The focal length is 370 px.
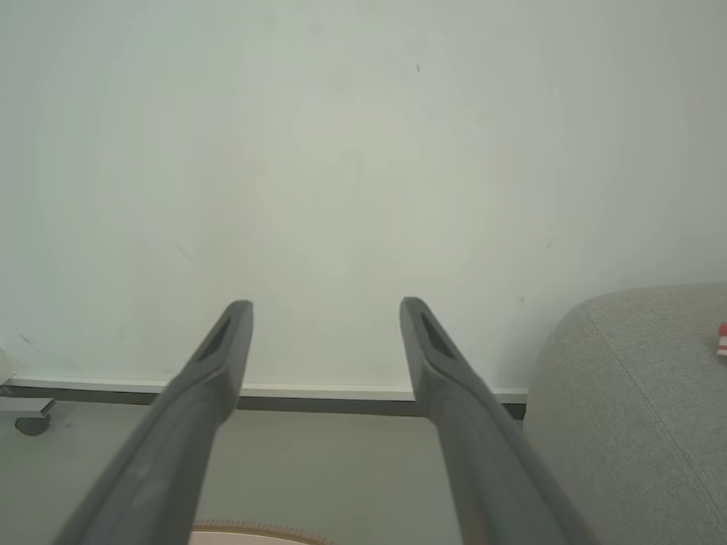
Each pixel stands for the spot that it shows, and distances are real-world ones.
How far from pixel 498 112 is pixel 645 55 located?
16.5 cm

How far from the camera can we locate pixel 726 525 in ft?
0.703

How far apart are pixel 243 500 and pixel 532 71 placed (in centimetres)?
74.5

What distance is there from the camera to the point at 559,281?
566 millimetres

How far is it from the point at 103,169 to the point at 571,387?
2.340ft

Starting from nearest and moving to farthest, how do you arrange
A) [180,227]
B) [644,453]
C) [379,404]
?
[644,453] < [180,227] < [379,404]

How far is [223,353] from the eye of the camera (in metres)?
0.085

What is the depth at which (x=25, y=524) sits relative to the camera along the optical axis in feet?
1.775

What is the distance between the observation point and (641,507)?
0.263 m

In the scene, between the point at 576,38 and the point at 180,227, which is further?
the point at 180,227

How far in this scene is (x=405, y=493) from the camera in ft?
1.893

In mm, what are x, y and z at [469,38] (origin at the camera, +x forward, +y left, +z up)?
(457, -123, 272)

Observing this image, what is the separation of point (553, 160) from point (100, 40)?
62.6cm

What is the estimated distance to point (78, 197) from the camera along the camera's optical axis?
593 millimetres

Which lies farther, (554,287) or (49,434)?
(49,434)

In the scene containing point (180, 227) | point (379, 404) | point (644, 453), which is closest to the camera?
point (644, 453)

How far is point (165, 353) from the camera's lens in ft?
2.334

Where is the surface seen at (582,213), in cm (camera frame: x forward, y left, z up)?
(52.2, -29.5, 7.8)

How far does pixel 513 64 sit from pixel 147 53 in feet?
1.546

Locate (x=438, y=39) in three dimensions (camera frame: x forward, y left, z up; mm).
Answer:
(461, -88, 274)

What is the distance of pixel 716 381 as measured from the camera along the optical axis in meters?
0.291

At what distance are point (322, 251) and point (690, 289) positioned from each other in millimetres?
460

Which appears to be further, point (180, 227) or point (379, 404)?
point (379, 404)
